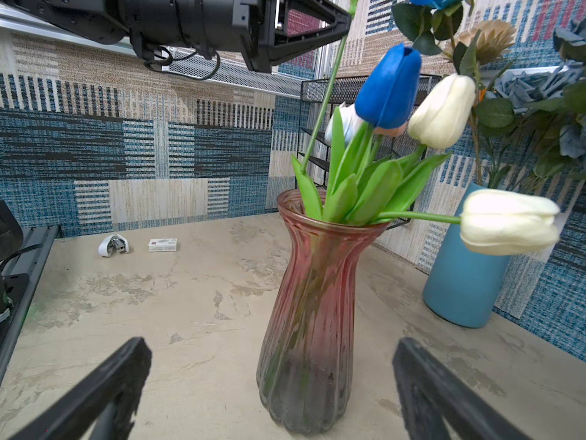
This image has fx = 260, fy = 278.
Sliding the camera sideways to centre the small white box located at (158, 244), which way should it move, right or left? left
Pushing the blue vase located at (461, 290) over toward the pink vase located at (304, 363): right or left, camera view? left
In a frame centered on the blue vase located at (461, 290) with image x pointing right, is the x coordinate of the pink vase located at (304, 363) positive or negative? negative
Towing the blue vase located at (461, 290) and the white tulip located at (439, 119) away from the lens together, is the blue vase located at (461, 290) the trailing one? no
Could the gripper sweep through the whole right half of the photo and hit the small white box located at (158, 244)? no
